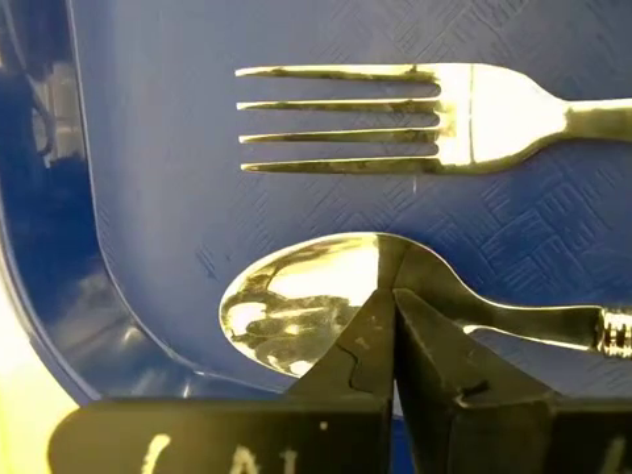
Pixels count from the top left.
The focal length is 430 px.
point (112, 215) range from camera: 14.5 centimeters
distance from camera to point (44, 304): 14.1 centimeters
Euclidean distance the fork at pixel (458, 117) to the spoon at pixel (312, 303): 6.0 centimeters
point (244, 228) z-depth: 12.7 centimeters
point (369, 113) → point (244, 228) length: 4.9 centimeters
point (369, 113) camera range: 10.5 centimeters
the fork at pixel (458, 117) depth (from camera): 9.5 centimeters
